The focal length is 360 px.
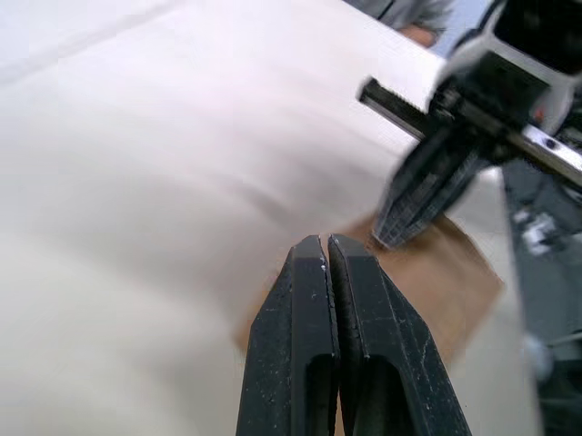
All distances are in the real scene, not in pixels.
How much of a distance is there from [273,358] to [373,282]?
2.4 cm

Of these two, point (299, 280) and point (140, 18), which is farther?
point (140, 18)

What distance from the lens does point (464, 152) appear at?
15.3cm

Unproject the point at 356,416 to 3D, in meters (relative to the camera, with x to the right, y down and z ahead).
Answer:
(0.011, 0.035, 0.062)

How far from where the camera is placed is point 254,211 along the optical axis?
0.723 feet

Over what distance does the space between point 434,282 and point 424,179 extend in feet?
0.139

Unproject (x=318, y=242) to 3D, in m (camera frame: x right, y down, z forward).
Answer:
(0.006, 0.006, 0.087)

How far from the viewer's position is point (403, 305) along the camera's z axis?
0.068m

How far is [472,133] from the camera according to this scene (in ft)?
0.513

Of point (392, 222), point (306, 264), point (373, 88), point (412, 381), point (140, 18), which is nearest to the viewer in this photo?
point (412, 381)

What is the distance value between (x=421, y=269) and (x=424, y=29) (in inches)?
38.14

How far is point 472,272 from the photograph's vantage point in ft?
0.513

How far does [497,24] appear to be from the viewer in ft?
0.551

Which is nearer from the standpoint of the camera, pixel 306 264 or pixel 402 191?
pixel 306 264

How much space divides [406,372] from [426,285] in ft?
0.303

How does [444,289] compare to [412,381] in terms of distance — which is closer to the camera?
[412,381]

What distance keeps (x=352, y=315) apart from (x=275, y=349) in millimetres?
15

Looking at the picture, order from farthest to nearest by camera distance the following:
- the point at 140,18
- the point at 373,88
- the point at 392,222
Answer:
1. the point at 140,18
2. the point at 373,88
3. the point at 392,222

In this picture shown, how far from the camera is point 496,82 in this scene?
0.499ft

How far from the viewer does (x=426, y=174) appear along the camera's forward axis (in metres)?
0.150

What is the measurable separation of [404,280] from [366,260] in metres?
0.070

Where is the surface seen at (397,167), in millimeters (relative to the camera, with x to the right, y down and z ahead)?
(45, -21, 154)

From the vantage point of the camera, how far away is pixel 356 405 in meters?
0.061
